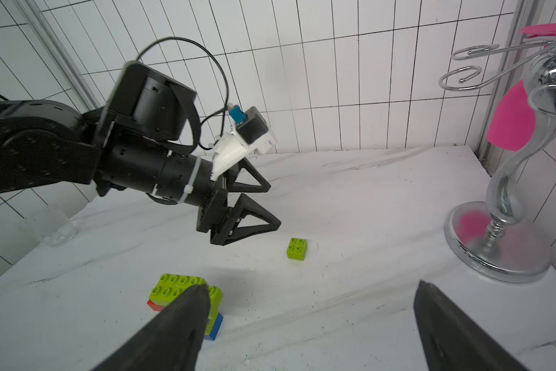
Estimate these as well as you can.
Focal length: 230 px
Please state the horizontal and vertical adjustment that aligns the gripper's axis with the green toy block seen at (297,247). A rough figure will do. left by 1 inch and down by 9 inches
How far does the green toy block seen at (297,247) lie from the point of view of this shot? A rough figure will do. 17 inches
